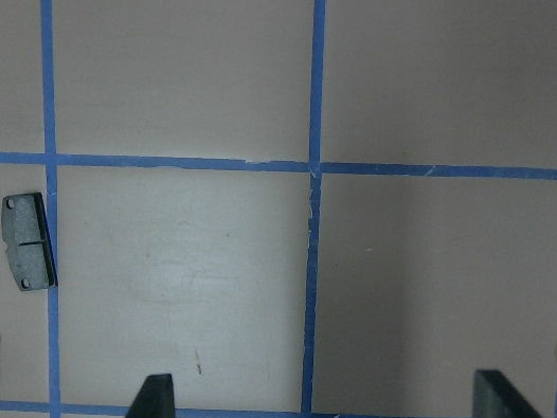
Along the viewing direction, how far away is the point at <246, 214>? Answer in centimeters. Just the number. 44.8
Find the distance between the point at <472, 232> and the point at <136, 196>. Answer in centimeters. Just the number. 30.8
Please tell me the depth of the point at <146, 235> as seen from the camera. Answer in centimeters. Just the number. 45.3
